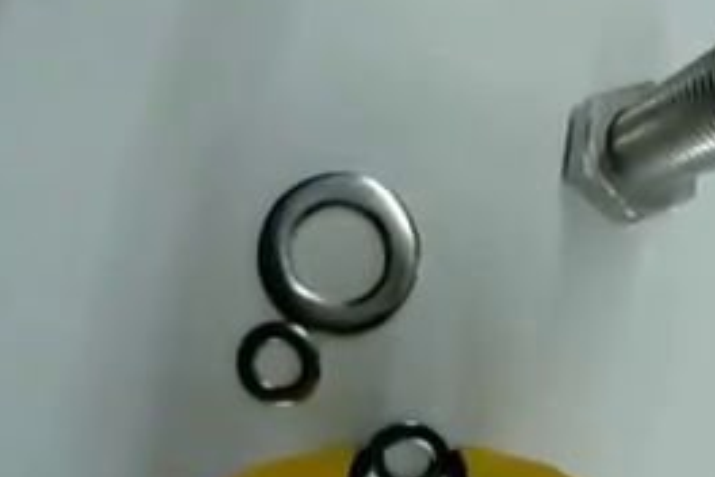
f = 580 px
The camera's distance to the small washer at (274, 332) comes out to 125 millimeters.
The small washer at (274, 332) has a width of 19 millimeters.
